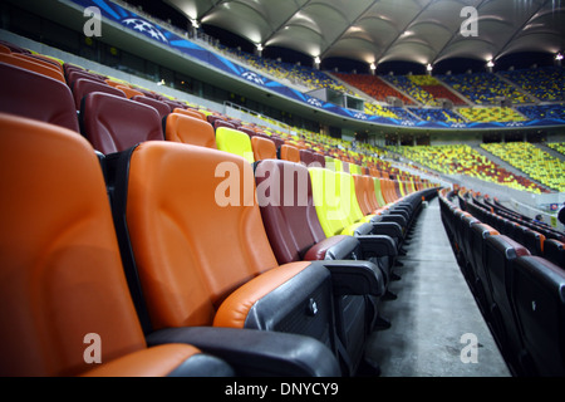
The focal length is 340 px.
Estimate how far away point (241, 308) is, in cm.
69.5
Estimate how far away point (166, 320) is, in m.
0.700
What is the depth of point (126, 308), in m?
0.649
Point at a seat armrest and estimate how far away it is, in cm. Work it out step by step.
Pixel: (255, 349)
Edge pixels: (150, 334), (338, 364)
Span in pixels = sqrt((338 - 150)**2 + (364 - 334)**2) = 190 px
Real span ~ 32.0 cm
Depth = focal length * real span / span in pixels = 340 * 32.0 / 190 = 57.3 cm
